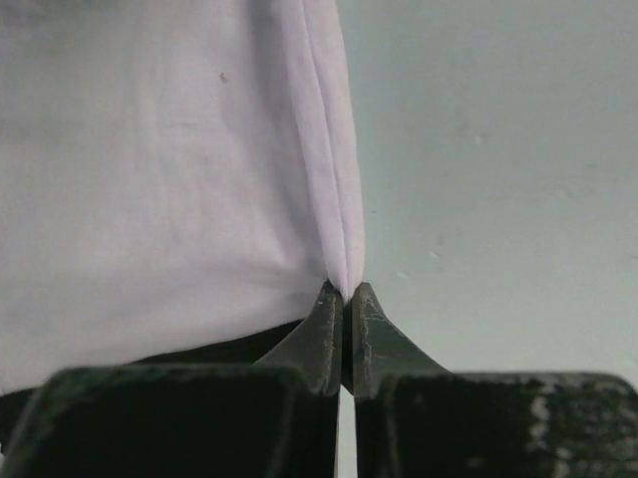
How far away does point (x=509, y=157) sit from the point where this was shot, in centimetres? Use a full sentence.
The camera is separated from point (x=509, y=157) by 13.8 centimetres.
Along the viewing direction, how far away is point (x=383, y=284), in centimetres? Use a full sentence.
The camera sees point (x=383, y=284) at a depth of 15.7 centimetres.
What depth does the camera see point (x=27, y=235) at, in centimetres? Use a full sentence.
Point (x=27, y=235) has a depth from the camera of 18.8 centimetres.
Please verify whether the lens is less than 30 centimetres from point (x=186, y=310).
yes
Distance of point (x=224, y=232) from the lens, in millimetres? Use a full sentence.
Point (x=224, y=232) has a depth from the camera of 164 millimetres.
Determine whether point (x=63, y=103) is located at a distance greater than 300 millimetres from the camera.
no
